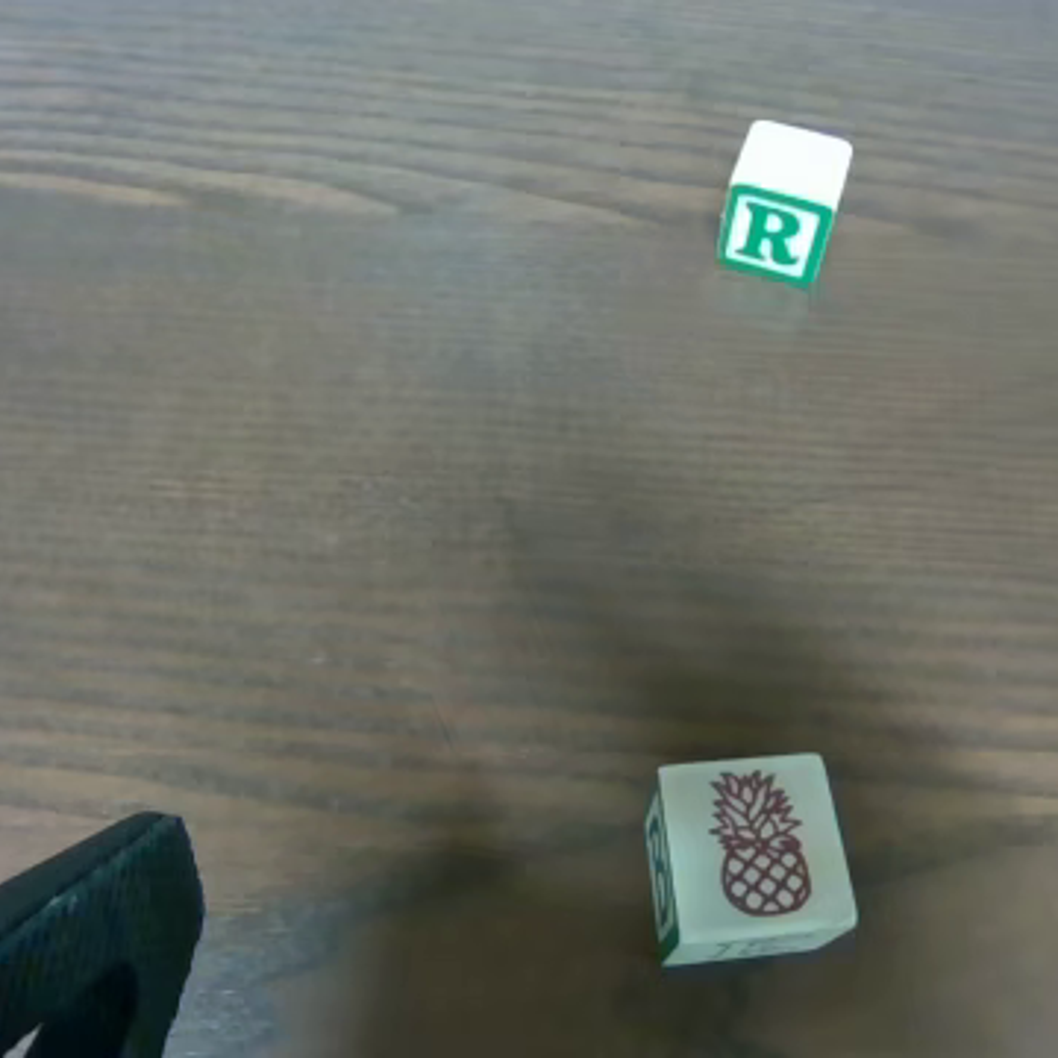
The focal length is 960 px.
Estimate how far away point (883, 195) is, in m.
0.305
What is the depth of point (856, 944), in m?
0.181
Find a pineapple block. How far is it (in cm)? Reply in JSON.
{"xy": [753, 894], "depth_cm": 15.6}
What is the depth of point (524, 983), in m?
0.173
